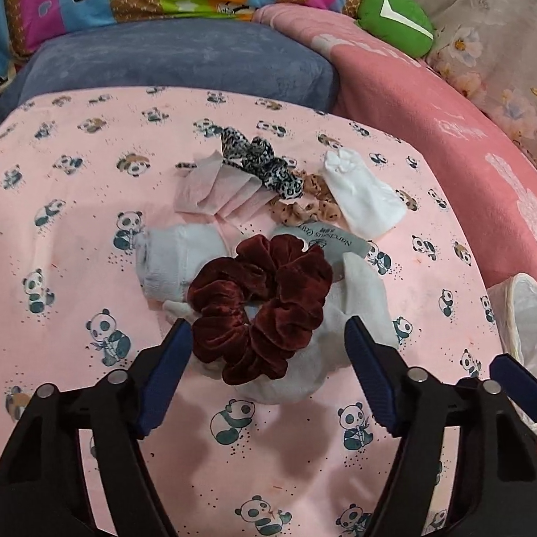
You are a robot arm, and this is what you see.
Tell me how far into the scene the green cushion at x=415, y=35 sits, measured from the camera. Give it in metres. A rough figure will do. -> The depth is 0.73m.
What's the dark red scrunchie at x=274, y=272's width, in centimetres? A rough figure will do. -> Maybe 6cm.
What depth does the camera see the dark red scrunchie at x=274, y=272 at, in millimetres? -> 133mm or so.
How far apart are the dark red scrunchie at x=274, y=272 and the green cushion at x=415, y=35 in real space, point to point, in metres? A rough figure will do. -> 1.21m
